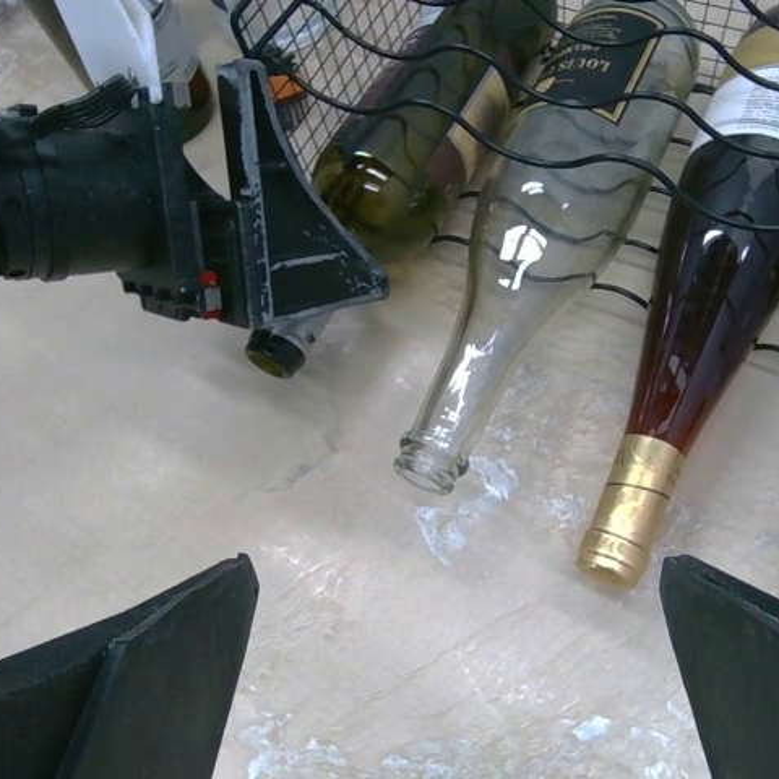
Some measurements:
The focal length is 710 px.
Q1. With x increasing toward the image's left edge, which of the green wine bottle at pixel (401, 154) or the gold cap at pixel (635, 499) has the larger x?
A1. the green wine bottle

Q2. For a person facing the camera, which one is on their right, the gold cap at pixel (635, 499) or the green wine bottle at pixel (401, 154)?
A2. the green wine bottle

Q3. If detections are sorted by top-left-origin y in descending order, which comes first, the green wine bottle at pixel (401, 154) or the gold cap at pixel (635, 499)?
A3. the gold cap

